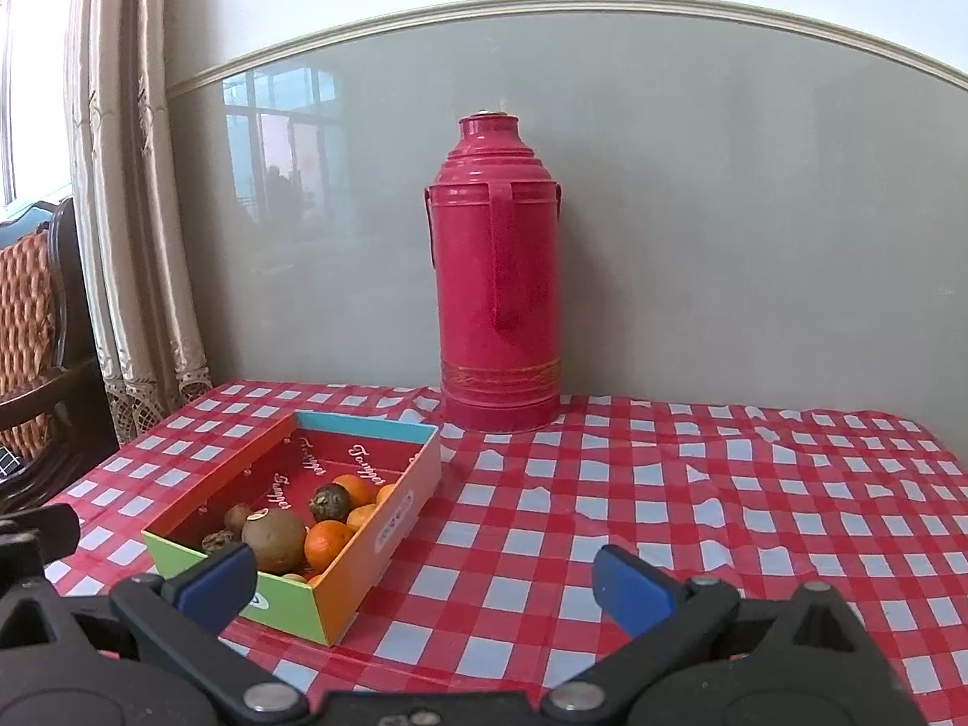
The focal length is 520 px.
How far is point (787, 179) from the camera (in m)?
0.498
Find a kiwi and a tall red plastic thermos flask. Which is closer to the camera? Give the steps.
Kiwi: at (274, 536), depth ≈ 38.6 cm
Tall red plastic thermos flask: at (492, 202), depth ≈ 46.6 cm
Compare the depths: 38.6 < 46.6
Closer to the camera: kiwi
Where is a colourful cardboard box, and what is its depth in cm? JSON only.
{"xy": [278, 470], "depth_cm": 53.3}
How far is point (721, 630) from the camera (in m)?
0.074
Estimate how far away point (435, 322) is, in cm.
74.4
